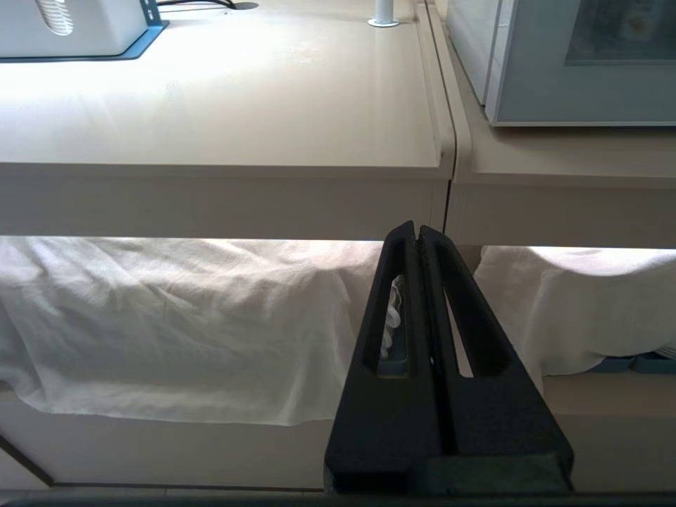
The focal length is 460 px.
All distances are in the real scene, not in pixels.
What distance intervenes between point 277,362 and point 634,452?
2.313ft

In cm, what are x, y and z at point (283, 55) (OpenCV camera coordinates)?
(-8.2, -30.1, 71.1)

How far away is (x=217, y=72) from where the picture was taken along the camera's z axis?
0.667m

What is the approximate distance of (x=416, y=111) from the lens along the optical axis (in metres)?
0.549

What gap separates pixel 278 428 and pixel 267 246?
33.9 cm

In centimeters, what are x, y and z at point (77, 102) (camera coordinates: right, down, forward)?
(-32.5, -18.9, 60.4)

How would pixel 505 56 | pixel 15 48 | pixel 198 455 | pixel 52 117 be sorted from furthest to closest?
pixel 198 455
pixel 15 48
pixel 52 117
pixel 505 56

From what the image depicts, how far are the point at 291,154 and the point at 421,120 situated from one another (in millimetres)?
160

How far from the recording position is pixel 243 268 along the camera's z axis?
0.803 metres

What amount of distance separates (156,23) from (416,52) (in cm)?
45.5

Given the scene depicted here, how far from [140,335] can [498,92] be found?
705mm

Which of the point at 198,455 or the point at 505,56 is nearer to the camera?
the point at 505,56

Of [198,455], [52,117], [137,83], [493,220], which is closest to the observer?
[493,220]

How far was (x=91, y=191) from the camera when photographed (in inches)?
20.05

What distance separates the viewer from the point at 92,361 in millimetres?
872

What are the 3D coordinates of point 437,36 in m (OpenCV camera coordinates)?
(0.150, -0.326, 0.685)

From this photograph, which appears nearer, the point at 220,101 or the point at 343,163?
the point at 343,163

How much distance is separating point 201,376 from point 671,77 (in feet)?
2.673

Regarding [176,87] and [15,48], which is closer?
[176,87]

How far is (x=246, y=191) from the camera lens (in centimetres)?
49.4

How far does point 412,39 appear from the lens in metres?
0.754

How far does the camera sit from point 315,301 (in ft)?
2.515

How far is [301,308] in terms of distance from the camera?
0.774 m
